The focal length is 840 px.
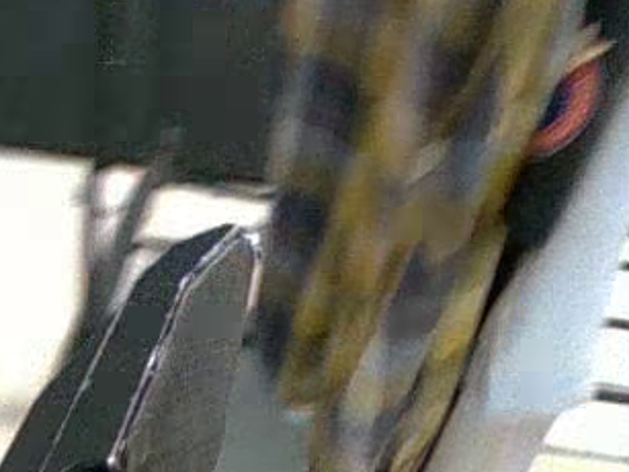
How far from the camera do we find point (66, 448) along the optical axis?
75 mm

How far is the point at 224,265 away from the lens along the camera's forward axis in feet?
0.340

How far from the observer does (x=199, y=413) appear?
0.094 meters

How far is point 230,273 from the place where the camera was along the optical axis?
0.106 metres
